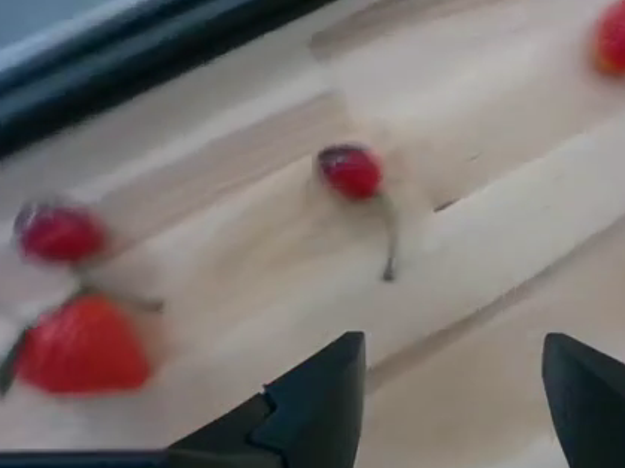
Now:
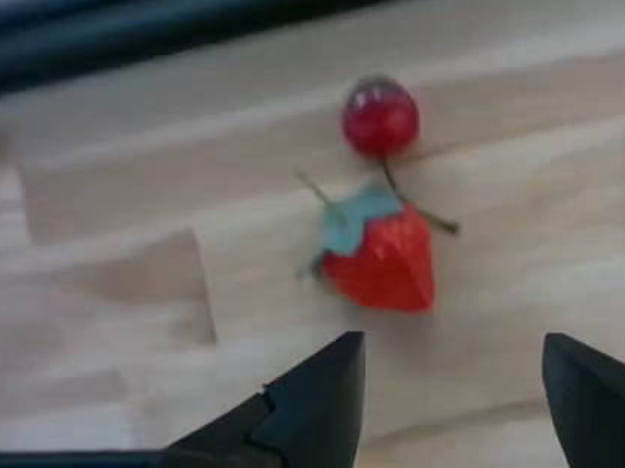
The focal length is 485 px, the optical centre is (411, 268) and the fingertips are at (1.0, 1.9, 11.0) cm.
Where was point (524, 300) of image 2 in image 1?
[236, 347]
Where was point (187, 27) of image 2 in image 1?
out of view
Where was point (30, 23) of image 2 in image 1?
out of view
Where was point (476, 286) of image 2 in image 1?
[190, 349]
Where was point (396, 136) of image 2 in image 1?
[70, 243]
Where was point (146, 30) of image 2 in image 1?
out of view
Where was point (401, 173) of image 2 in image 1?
[103, 271]
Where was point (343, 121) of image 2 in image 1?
[23, 244]
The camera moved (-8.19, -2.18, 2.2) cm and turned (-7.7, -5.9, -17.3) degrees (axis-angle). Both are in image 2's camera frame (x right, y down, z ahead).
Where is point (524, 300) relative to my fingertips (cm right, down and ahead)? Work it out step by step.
Same point in image 1: (236, 347)
Lens distortion: small
Without the rotation = (236, 347) rotated by (7.7, 5.9, 17.3) degrees = (286, 235)
Parallax in x = 286 - 524 = -238 px
Pixels from centre = 286 - 411 = -125 px
Depth = (focal length × move right - pixels from centre × move ahead) / parallax = (485 × (-8.19) - (-125) × 2.2) / (-238) = (-3972.15 - (-275)) / (-238) = -3697.15 / (-238) = 15.5 cm
Right of the camera = (x - centre x) × depth / focal length = (524 - 411) × 15.5 / 485 = 3.6 cm
Down from the camera = (y - centre y) × depth / focal length = (300 - 268) × 15.5 / 485 = 1.0 cm
Offset = (right, down, depth) - fingertips = (3.6, 1.0, 15.5) - (1.0, 1.9, 11.0) = (2.6, -0.9, 4.5) cm
Between the fingers? no
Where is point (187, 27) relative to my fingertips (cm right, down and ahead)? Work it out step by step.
Same point in image 1: out of view, so can't triangulate
Depth ≈ 15.1 cm
Right of the camera ≈ -7.1 cm
Down from the camera ≈ -7.6 cm
Offset = (right, down, depth) - fingertips = (-7.1, -7.6, 15.1) - (1.0, 1.9, 11.0) = (-8.1, -9.5, 4.1) cm
Between the fingers? no
